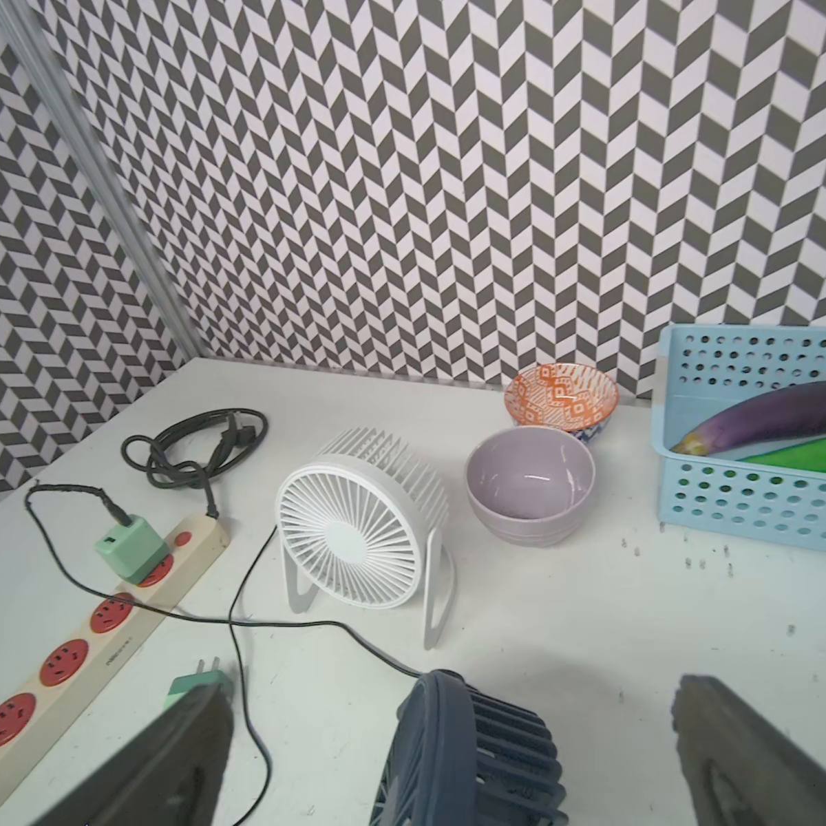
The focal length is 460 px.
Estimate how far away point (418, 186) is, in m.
0.512
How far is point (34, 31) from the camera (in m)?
0.584
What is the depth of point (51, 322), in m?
0.675
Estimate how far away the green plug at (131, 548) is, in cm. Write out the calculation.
True span ≈ 5.1 cm
Edges: (112, 528), (153, 570)
Apparent span = sqrt((153 - 112)^2 + (570 - 528)^2) = 59 px
Distance from the camera = focal length * true span / apparent span = 460 * 5.1 / 59 = 39.8 cm
